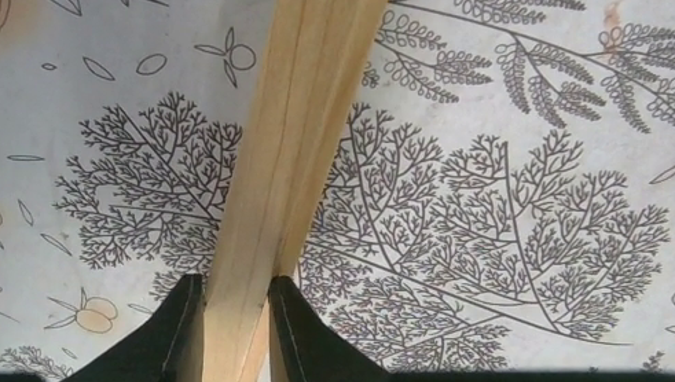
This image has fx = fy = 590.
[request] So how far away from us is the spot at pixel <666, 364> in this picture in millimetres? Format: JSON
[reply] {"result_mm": 185}
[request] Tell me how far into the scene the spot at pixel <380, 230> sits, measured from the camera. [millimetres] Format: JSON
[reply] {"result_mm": 153}
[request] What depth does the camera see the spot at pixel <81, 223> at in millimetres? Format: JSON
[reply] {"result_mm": 147}
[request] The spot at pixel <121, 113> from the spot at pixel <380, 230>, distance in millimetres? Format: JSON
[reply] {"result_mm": 70}
